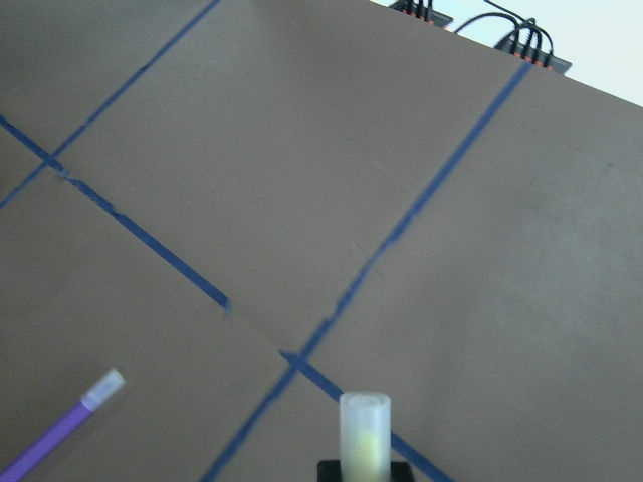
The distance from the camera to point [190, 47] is 60.4 centimeters.
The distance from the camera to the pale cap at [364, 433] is 13.5 centimeters.
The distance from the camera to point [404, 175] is 47.4 centimeters.
